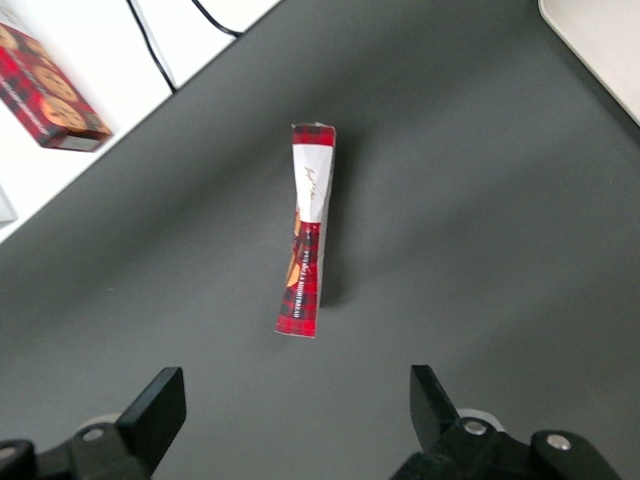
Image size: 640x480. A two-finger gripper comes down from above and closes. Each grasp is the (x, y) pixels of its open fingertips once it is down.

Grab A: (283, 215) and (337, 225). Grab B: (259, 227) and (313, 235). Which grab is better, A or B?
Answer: A

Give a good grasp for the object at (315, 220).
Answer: [[284, 229], [332, 235]]

